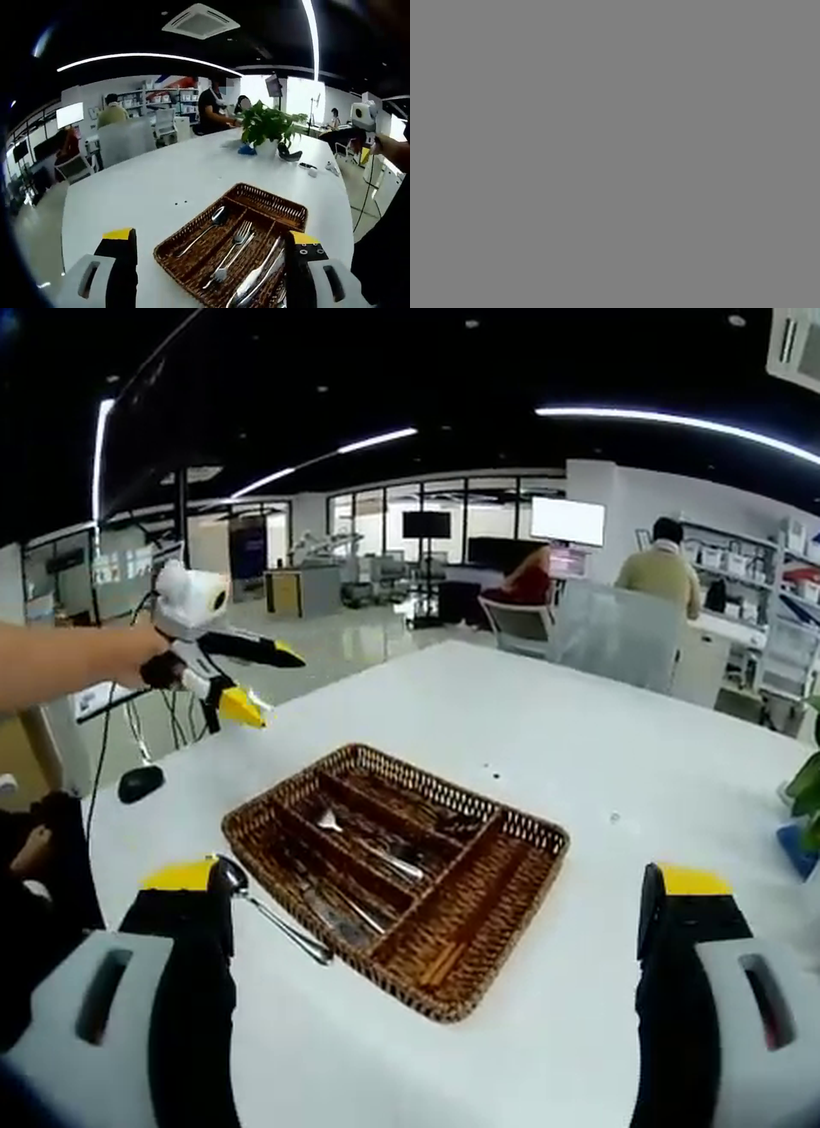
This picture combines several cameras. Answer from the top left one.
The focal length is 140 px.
nearer item, point x=178, y=136 vs point x=318, y=210 - point x=318, y=210
nearer item, the tray at x=186, y=231 vs the spoon at x=219, y=215 - the tray
nearer item, point x=157, y=108 vs point x=111, y=155 - point x=111, y=155
nearer item, point x=181, y=124 vs point x=132, y=80 - point x=181, y=124
